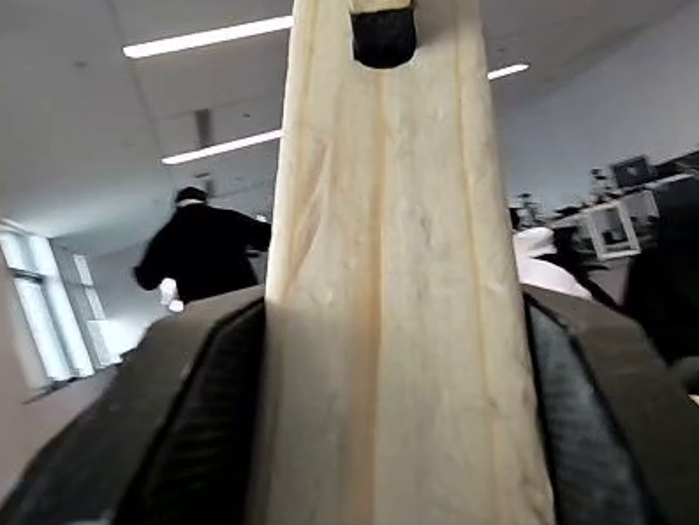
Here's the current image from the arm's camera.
Out of the point at x=404, y=133 and the point at x=529, y=363, the one further from the camera is the point at x=404, y=133.
The point at x=351, y=460 lies at a distance from the point at x=442, y=184 of about 46 millimeters.
The scene depth at the point at x=374, y=245 is 86 millimeters.
Looking through the camera, the point at x=418, y=436 is about 72 millimeters away.
Seen from the camera, the point at x=442, y=184 lies at a depth of 89 millimeters.
